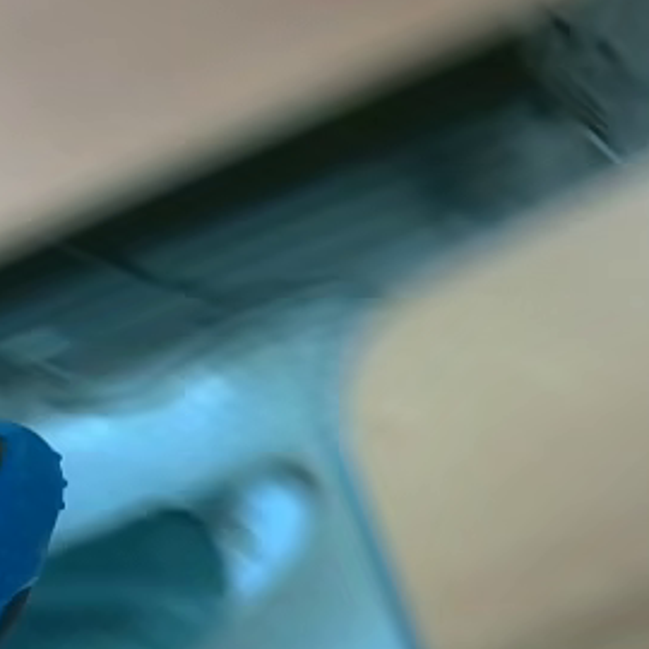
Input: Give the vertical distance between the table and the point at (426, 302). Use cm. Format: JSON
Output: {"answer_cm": 0.0}
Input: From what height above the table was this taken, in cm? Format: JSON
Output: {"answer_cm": 36.9}
